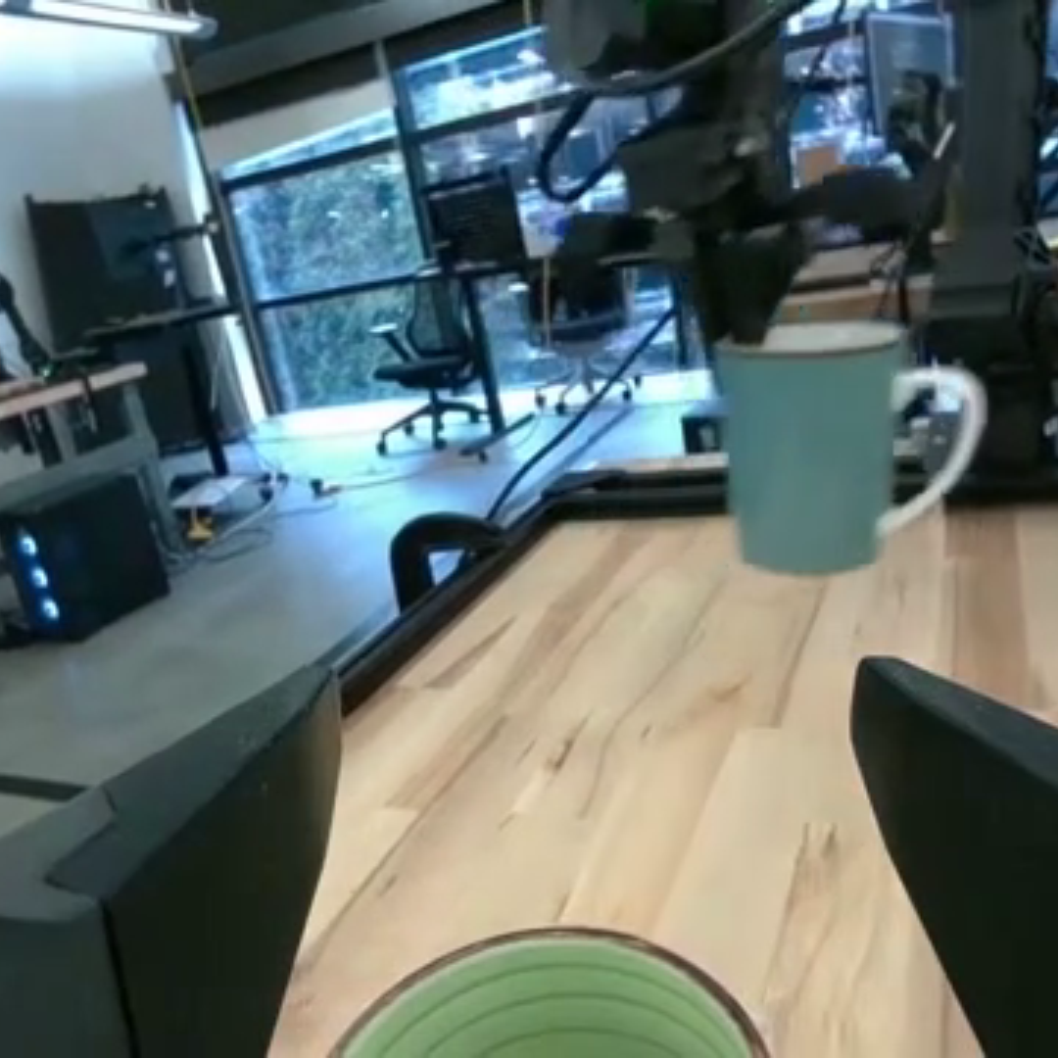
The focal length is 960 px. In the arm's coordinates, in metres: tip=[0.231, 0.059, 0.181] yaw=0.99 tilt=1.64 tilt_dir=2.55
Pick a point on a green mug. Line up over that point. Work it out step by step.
Green mug: pixel (542, 994)
Spot straight below the gripper: below the image
Error right in the image ≈ -0.018 m
Error up in the image ≈ 0.069 m
Image right, in the arm's axes = (cos(yaw), sin(yaw)) = (cos(0.99), sin(0.99)) = (0.549, 0.836)
Image up, in the arm's axes = (-sin(yaw), cos(yaw)) = (-0.836, 0.549)
Move = error right * image right + error up * image up = -0.018 * (0.549, 0.836) + 0.069 * (-0.836, 0.549) = (-0.068, 0.023) m
Target = tip + move = (0.231, 0.059) + (-0.068, 0.023) = (0.163, 0.082) m
Length of the move = sqrt((-0.068)^2 + 0.023^2) = 0.072 m
Lined up before the move (within 0.02 m)? 0.072 >= 0.02, so no
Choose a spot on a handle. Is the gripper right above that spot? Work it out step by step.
Handle: pixel (909, 383)
Spot straight below the gripper: below the image
Error right in the image ≈ 0.190 m
Error up in the image ≈ 0.382 m
Image right, in the arm's axes = (cos(yaw), sin(yaw)) = (cos(0.99), sin(0.99)) = (0.549, 0.836)
Image up, in the arm's axes = (-sin(yaw), cos(yaw)) = (-0.836, 0.549)
Move = error right * image right + error up * image up = 0.190 * (0.549, 0.836) + 0.382 * (-0.836, 0.549) = (-0.215, 0.369) m
Target = tip + move = (0.231, 0.059) + (-0.215, 0.369) = (0.016, 0.428) m
Length of the move = sqrt((-0.215)^2 + 0.369^2) = 0.427 m
Lined up (within 0.02 m)? 0.427 >= 0.02, so no
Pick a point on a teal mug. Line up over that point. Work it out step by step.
Teal mug: pixel (824, 383)
Spot straight below the gripper: below the image
Error right in the image ≈ 0.142 m
Error up in the image ≈ 0.365 m
Image right, in the arm's axes = (cos(yaw), sin(yaw)) = (cos(0.99), sin(0.99)) = (0.549, 0.836)
Image up, in the arm's axes = (-sin(yaw), cos(yaw)) = (-0.836, 0.549)
Move = error right * image right + error up * image up = 0.142 * (0.549, 0.836) + 0.365 * (-0.836, 0.549) = (-0.227, 0.319) m
Target = tip + move = (0.231, 0.059) + (-0.227, 0.319) = (0.004, 0.378) m
Length of the move = sqrt((-0.227)^2 + 0.319^2) = 0.392 m
Lined up before the move (within 0.02 m)? 0.392 >= 0.02, so no
